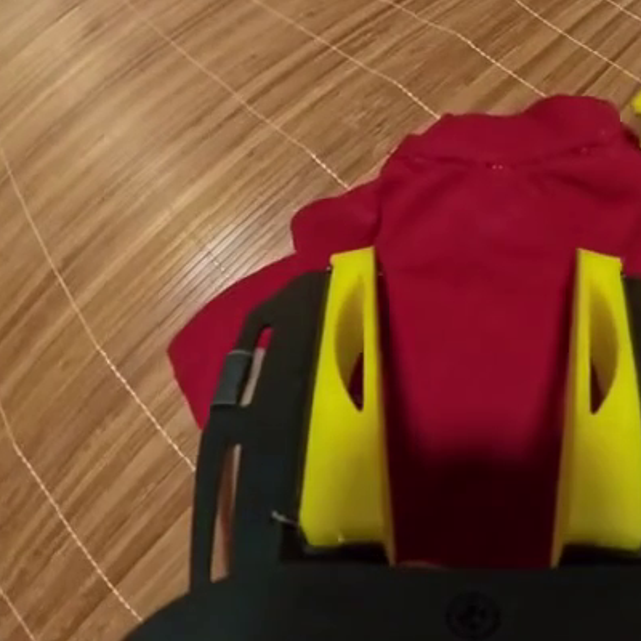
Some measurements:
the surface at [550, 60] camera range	0.31 m.
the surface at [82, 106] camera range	0.40 m.
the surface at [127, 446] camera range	0.29 m.
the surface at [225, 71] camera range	0.37 m.
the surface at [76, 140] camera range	0.38 m.
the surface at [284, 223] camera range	0.31 m.
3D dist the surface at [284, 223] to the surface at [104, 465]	0.20 m.
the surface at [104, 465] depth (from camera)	0.29 m.
